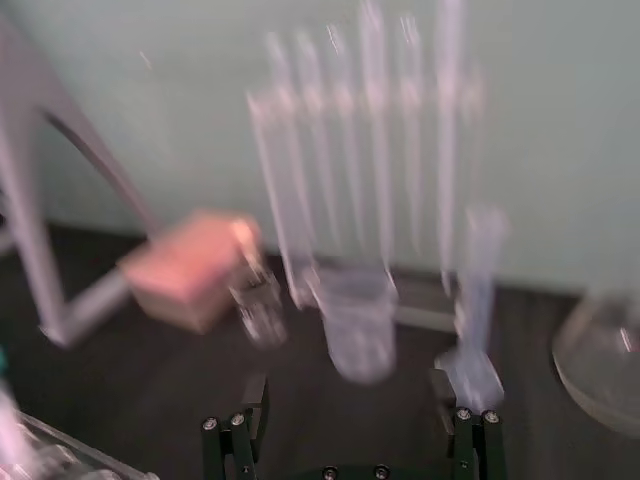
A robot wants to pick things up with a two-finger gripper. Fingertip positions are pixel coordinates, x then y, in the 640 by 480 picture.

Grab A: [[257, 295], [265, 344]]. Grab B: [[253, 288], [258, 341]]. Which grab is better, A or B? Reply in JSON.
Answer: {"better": "B", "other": "blocked"}

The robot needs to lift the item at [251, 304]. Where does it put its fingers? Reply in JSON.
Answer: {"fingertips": [[227, 316], [290, 319]]}

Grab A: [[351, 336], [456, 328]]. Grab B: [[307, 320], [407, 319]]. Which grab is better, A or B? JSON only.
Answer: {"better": "B", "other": "finger_hits_object"}

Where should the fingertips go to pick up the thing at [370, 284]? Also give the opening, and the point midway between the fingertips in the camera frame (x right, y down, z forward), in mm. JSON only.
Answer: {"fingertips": [[304, 323], [410, 311]], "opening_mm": 79, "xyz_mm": [25, 53, 294]}

